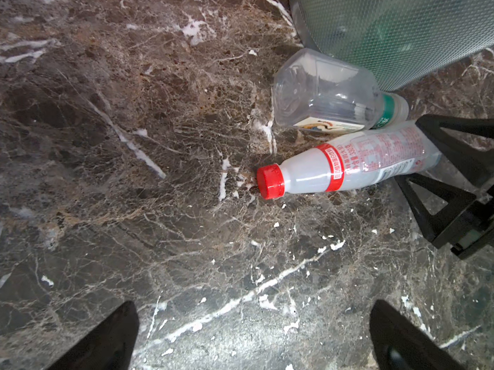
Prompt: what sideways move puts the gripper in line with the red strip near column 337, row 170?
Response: Something like 8.3 cm to the right.

